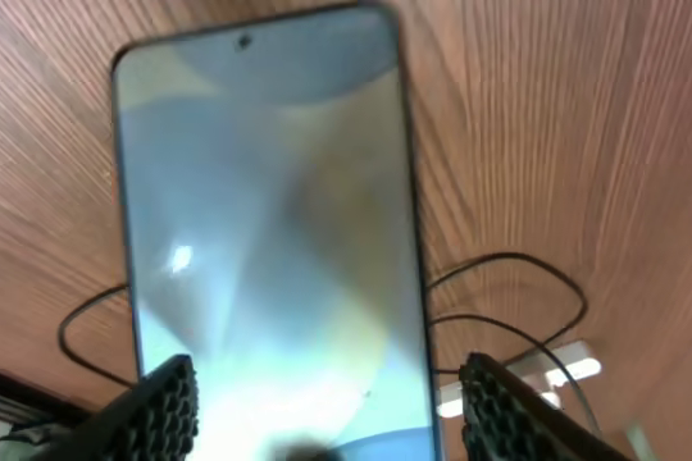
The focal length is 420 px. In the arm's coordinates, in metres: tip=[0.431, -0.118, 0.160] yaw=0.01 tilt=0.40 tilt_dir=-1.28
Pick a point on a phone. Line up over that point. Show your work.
Phone: at (267, 158)
Spot straight below the gripper: (308, 329)
Offset right in the picture ≈ -0.007 m
Offset up in the picture ≈ 0.028 m
Picture right, in the arm's axes = (cos(yaw), sin(yaw)) = (cos(0.01), sin(0.01)) = (1.000, 0.010)
Picture up, in the arm's axes = (-sin(yaw), cos(yaw)) = (-0.010, 1.000)
Move = offset right * picture right + offset up * picture up = -0.007 * (1.000, 0.010) + 0.028 * (-0.010, 1.000) = (-0.007, 0.028) m
Goal = tip + move = (0.431, -0.118) + (-0.007, 0.028) = (0.424, -0.090) m
Length of the move = sqrt((-0.007)^2 + 0.028^2) = 0.029 m
Already lined up (within 0.02 m)? 0.029 >= 0.02, so no
